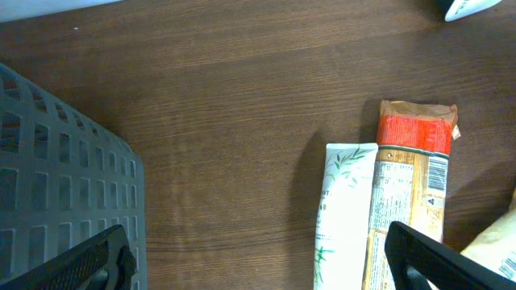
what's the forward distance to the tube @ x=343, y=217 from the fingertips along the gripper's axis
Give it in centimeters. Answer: 16.0 cm.
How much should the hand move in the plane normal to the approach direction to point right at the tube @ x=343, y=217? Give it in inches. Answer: Right by 3.8 in and down by 5.1 in.
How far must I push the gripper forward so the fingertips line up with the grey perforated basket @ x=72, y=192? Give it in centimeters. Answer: 10.3 cm.
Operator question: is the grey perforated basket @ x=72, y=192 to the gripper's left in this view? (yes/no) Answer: Yes.
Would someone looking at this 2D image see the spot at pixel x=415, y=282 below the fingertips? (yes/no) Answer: Yes.
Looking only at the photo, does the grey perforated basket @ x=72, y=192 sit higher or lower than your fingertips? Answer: Higher.
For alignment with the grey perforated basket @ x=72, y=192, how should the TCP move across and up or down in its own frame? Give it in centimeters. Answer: Left by 15.2 cm and down by 5.6 cm.
